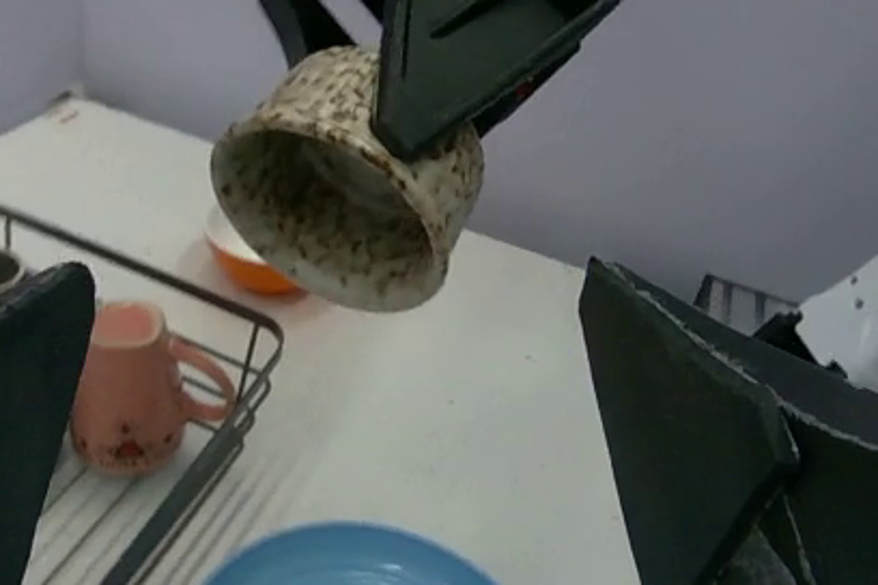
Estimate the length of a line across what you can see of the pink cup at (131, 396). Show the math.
Real size: about 9.3 cm
Edges: (78, 455), (184, 339)
Apparent size = sqrt((184 - 78)^2 + (455 - 339)^2) = 157 px
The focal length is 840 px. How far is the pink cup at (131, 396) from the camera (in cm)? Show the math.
Distance from the camera = focal length * real size / apparent size = 840 * 9.3 / 157 = 49.8 cm
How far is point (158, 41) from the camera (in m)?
0.951
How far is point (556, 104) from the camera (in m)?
0.804
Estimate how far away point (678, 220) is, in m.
0.806
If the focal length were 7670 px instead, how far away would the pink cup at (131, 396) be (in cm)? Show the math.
Distance from the camera = focal length * real size / apparent size = 7670 * 9.3 / 157 = 454.3 cm
